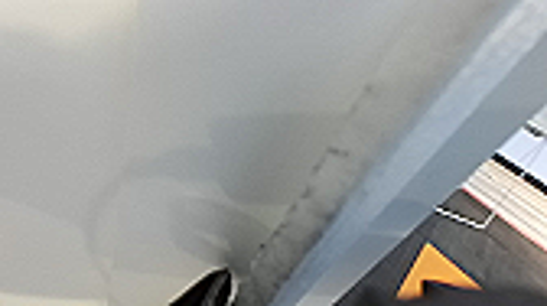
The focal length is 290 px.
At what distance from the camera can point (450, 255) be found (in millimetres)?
1703

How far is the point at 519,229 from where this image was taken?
222.5 cm

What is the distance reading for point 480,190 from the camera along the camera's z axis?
2473mm

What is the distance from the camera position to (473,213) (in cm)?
216.5

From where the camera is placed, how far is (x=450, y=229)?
1.901 meters

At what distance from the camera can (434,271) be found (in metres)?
1.562
